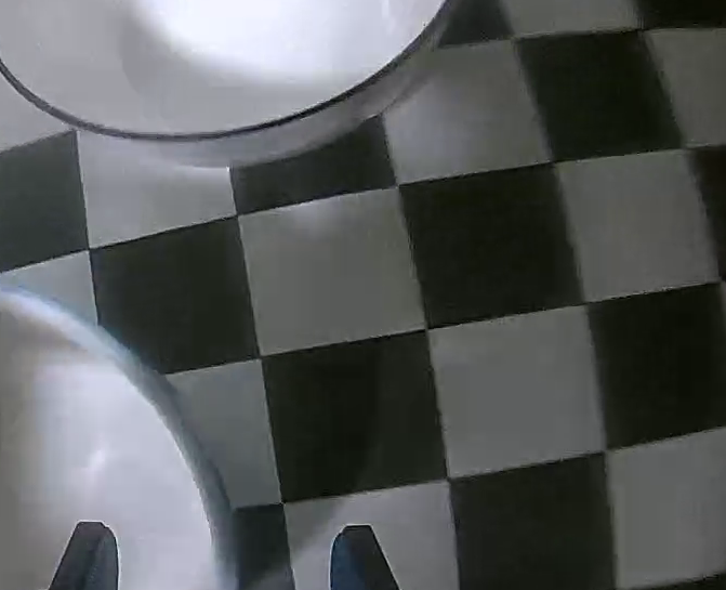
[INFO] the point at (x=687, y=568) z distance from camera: 0.16 m
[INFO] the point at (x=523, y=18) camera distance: 0.18 m
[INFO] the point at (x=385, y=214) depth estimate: 0.18 m
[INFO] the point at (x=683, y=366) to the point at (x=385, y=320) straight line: 0.08 m
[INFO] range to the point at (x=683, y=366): 0.17 m
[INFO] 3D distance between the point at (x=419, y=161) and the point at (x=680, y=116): 0.08 m
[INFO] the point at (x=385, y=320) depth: 0.17 m
